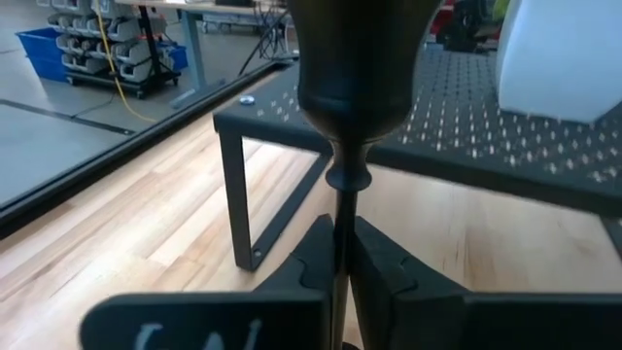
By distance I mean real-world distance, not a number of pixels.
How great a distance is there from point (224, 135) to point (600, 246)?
0.346m

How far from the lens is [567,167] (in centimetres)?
13.9

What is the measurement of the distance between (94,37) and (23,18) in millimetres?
2327

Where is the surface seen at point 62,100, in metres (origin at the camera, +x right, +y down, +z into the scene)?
(-2.113, -0.652, 2.618)

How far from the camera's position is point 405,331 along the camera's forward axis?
54 millimetres

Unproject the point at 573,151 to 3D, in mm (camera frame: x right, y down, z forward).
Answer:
(127, -13, 151)

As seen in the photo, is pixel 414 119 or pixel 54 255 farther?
pixel 54 255

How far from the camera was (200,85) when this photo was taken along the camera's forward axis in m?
2.879

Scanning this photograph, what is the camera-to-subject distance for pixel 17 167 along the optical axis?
1.826 m

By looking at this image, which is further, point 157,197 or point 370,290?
point 157,197

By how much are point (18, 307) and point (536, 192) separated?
335 millimetres

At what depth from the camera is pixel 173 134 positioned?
1.453ft

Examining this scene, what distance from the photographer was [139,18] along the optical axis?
8.380 ft

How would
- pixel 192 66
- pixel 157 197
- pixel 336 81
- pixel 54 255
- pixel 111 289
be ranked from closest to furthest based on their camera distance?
pixel 336 81, pixel 111 289, pixel 54 255, pixel 157 197, pixel 192 66

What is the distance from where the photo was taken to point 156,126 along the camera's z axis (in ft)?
1.395

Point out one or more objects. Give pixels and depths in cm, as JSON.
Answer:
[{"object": "cup", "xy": [359, 67], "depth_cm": 7.0}]

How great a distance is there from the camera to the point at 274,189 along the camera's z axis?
0.348 meters

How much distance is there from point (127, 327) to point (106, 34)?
3101 mm
